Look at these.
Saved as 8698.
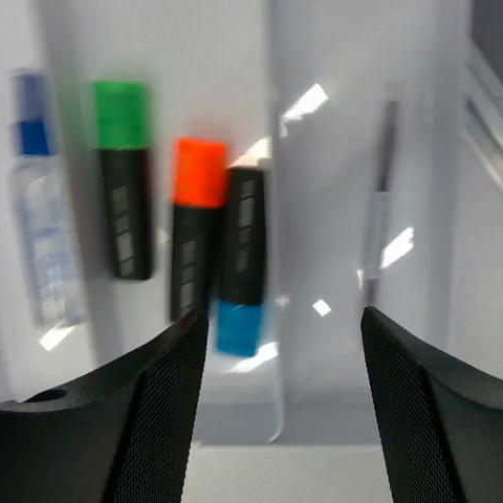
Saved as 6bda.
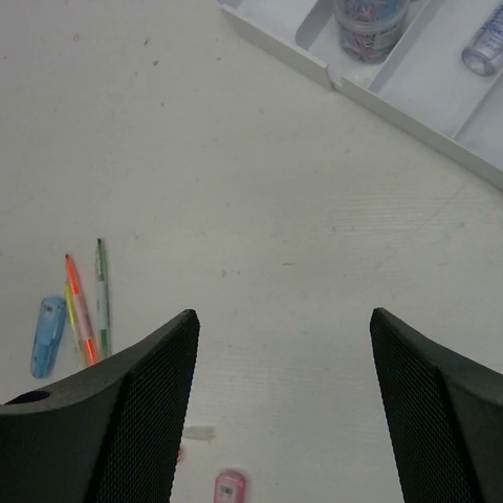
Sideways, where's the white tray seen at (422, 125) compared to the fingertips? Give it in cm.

10.5 to the right

